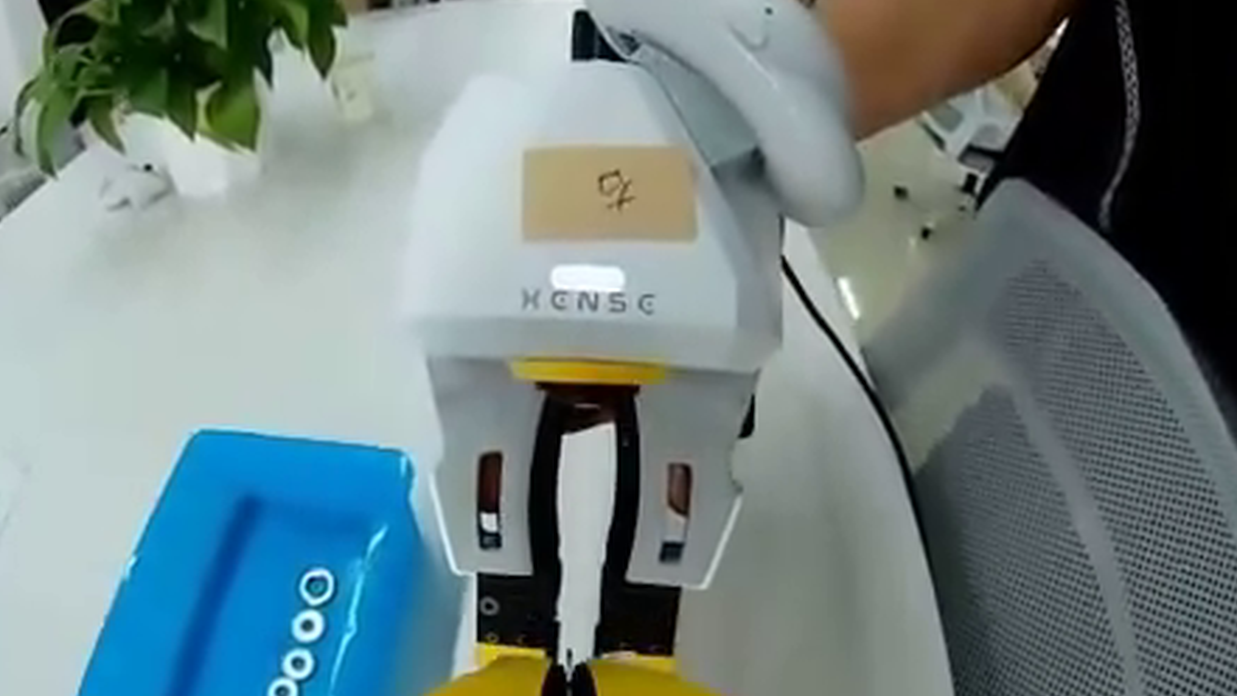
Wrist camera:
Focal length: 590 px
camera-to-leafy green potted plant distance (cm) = 39
